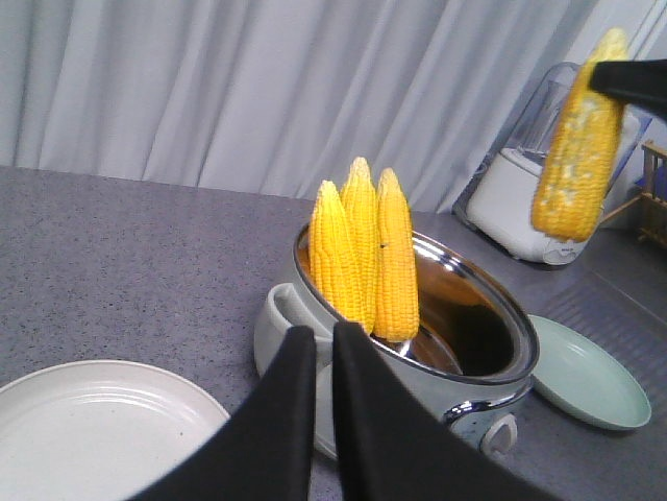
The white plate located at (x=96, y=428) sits 33.0 centimetres from the gripper's fingertips.
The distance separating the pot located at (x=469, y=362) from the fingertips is 44.4 centimetres.
